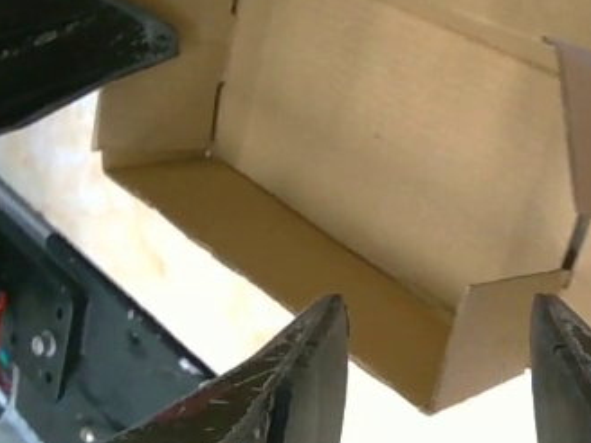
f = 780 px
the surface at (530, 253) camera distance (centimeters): 23
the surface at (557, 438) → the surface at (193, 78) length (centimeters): 25
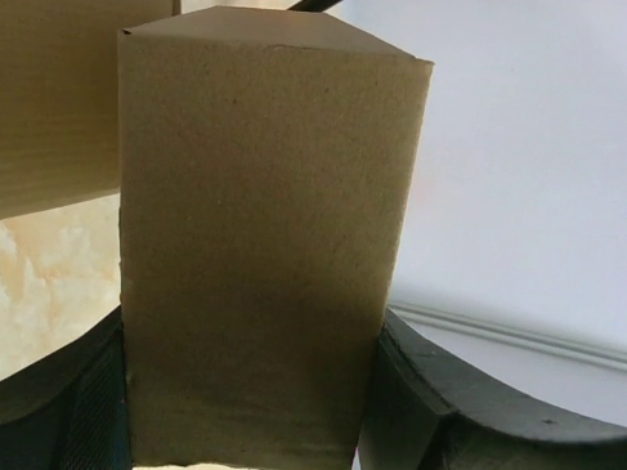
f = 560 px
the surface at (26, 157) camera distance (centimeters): 18
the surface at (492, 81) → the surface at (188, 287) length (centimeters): 65
